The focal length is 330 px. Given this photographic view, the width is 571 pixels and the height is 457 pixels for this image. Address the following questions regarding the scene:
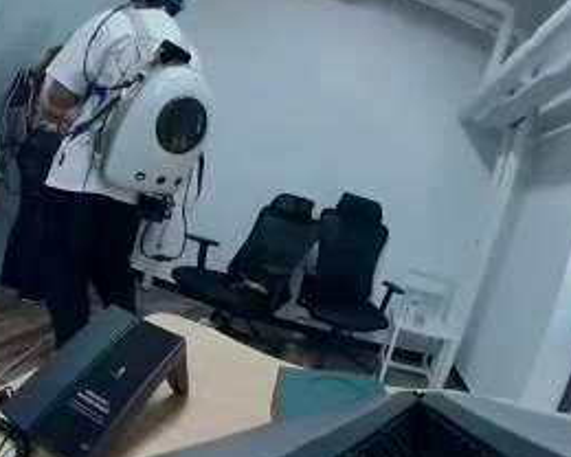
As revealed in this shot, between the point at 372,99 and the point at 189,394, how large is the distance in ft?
8.130

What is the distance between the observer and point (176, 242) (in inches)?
111.08

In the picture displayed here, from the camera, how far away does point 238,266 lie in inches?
89.99

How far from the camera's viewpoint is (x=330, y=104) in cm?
253.4

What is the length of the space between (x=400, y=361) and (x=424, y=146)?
5.662ft

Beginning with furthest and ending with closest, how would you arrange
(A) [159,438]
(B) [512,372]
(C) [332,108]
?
(C) [332,108] > (B) [512,372] > (A) [159,438]

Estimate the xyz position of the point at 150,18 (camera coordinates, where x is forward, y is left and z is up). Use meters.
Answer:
(1.157, 0.537, 0.736)

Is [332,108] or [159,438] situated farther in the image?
[332,108]

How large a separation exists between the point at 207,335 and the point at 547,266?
5.316ft

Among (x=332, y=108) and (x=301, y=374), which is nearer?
(x=301, y=374)

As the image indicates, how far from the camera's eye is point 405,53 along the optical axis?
240.4cm

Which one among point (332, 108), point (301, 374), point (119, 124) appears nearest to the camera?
point (301, 374)

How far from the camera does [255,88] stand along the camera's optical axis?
8.705 ft

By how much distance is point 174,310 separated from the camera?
8.341 ft

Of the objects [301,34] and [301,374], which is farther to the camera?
[301,34]

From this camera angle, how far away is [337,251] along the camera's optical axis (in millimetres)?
2354

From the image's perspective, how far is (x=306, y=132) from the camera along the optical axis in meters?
2.573

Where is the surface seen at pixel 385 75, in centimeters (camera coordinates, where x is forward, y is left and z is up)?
(244.2, -72.3, 123.3)

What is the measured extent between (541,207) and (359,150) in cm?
140.9

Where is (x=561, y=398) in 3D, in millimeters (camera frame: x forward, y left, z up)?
(1160, -1311, -910)

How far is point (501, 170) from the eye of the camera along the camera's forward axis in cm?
184.3

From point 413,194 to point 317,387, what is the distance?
2.242 m

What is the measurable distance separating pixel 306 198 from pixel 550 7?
7.896ft
